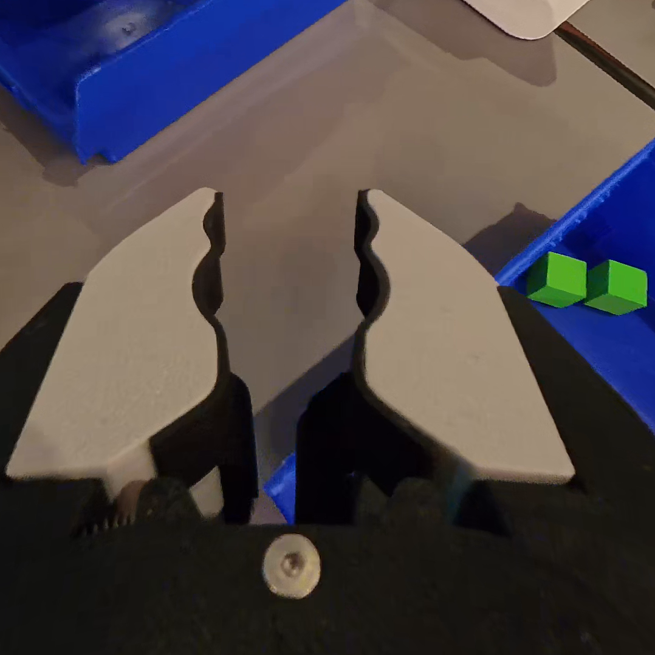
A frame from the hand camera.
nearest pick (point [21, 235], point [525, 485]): point [525, 485]
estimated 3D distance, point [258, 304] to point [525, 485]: 259 mm
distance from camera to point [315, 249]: 330 mm
